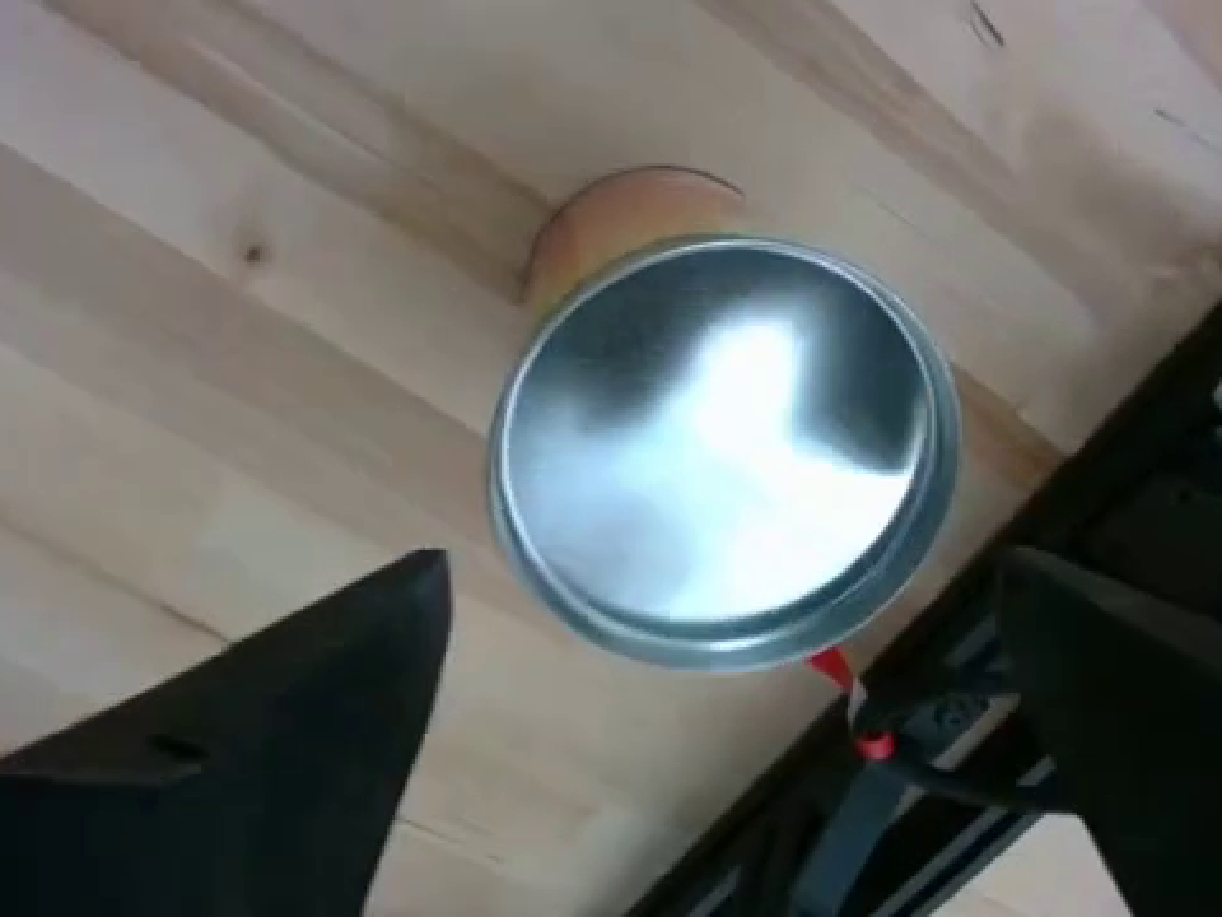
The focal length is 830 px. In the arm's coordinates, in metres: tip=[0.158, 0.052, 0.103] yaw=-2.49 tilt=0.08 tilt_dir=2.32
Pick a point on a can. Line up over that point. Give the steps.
Can: at (724, 447)
Where the gripper would land: (729, 513)
Error right in the picture ~ -0.002 m
Error up in the picture ~ 0.011 m
Picture right, in the arm's axes = (cos(yaw), sin(yaw)) = (cos(-2.49), sin(-2.49)) = (-0.795, -0.606)
Picture up, in the arm's axes = (-sin(yaw), cos(yaw)) = (0.606, -0.795)
Move = error right * picture right + error up * picture up = -0.002 * (-0.795, -0.606) + 0.011 * (0.606, -0.795) = (0.008, -0.008) m
New position = tip + move = (0.158, 0.052) + (0.008, -0.008) = (0.166, 0.044) m
Length of the move = sqrt(0.008**2 + (-0.008)**2) = 0.011 m
Already lined up (within 0.02 m)? 0.011 < 0.02, so yes
